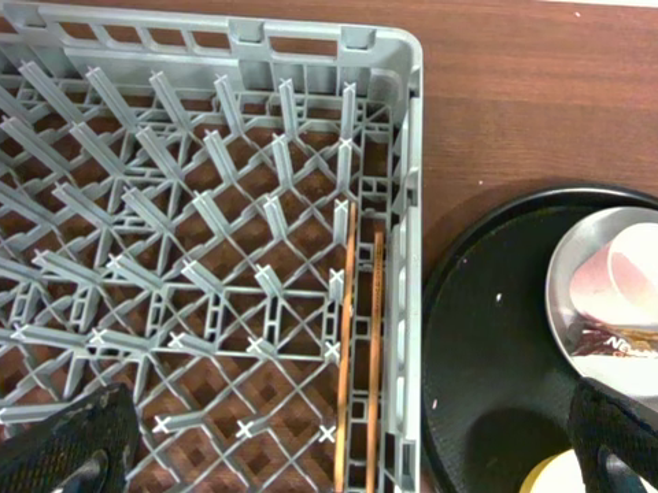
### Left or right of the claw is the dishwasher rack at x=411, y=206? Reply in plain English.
To grasp the dishwasher rack at x=411, y=206, the jaws have to slide right.

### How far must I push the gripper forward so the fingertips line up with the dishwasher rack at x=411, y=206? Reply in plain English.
The forward distance from the fingertips along the gripper's pointing direction to the dishwasher rack at x=411, y=206 is 24 cm.

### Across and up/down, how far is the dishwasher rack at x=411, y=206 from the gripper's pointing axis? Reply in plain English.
The sideways and vertical offset from the gripper's axis to the dishwasher rack at x=411, y=206 is 4 cm to the right and 5 cm down.

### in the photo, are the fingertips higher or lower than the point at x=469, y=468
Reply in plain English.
The fingertips are higher in the photo.

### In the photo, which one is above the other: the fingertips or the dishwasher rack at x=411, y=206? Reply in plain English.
In the photo, the dishwasher rack at x=411, y=206 is above the fingertips.

